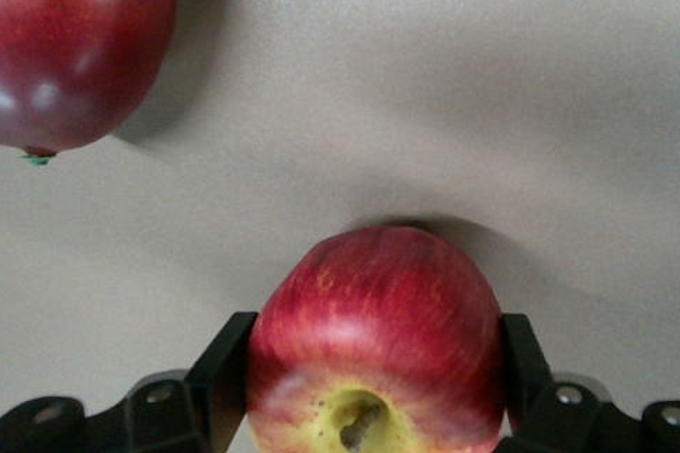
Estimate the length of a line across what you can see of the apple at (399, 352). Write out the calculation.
Physical span: about 6.3 cm
Opposite edges: (249, 352), (502, 352)
Span in pixels = 502 - 249 = 253 px
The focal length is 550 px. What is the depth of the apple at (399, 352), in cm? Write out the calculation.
Depth = focal length * physical span / span in pixels = 550 * 6.3 / 253 = 13.7 cm
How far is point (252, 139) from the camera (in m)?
0.181
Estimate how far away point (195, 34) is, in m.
0.174
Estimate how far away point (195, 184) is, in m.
0.189
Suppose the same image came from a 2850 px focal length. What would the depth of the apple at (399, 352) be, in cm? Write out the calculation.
Depth = focal length * physical span / span in pixels = 2850 * 6.3 / 253 = 71.0 cm
